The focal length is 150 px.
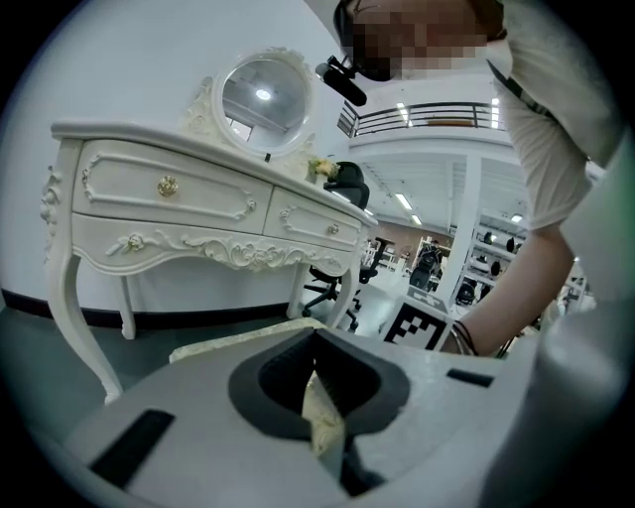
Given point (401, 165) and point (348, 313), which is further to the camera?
point (401, 165)

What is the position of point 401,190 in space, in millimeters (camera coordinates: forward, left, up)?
(3884, -2486, 1896)

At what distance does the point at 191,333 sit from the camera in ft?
1.889

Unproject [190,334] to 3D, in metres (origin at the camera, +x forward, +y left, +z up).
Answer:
(0.564, 0.642, -0.410)

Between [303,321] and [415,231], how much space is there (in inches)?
255.47

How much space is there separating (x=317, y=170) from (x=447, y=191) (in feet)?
12.612

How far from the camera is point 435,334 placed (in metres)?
0.114

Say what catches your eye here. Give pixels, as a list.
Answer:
- oval white-framed mirror [263,94]

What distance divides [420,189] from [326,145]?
151.88 inches

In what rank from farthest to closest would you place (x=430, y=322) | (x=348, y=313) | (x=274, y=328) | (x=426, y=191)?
(x=426, y=191)
(x=348, y=313)
(x=274, y=328)
(x=430, y=322)

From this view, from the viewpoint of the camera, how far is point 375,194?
15.426 feet

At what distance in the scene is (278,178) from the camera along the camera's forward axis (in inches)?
11.77

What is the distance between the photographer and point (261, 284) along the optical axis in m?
0.843

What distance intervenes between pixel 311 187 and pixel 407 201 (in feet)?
16.463

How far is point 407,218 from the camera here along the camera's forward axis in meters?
5.333

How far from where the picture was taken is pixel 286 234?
1.231ft

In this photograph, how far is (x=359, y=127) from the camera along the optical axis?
291.7 centimetres

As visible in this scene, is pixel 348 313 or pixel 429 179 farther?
pixel 429 179
